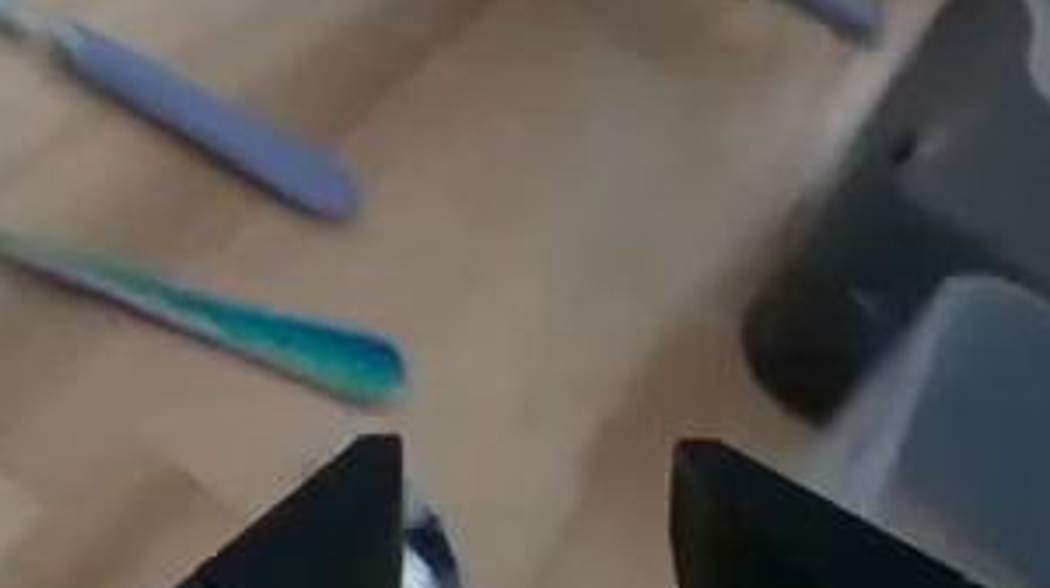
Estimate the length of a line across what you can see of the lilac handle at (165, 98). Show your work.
Real size ~ 9.6 cm
Edge pixels: (54, 36), (356, 205)
Size in pixels = sqrt((356 - 54)**2 + (205 - 36)**2) = 346 px
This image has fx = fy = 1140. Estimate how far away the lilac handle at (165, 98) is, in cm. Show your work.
Depth = focal length * real size / size in pixels = 1140 * 9.6 / 346 = 31.6 cm
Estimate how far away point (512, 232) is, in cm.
33.9
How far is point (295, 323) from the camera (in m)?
0.29
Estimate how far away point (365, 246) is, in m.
0.32
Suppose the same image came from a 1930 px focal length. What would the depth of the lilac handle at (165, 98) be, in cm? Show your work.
Depth = focal length * real size / size in pixels = 1930 * 9.6 / 346 = 53.5 cm
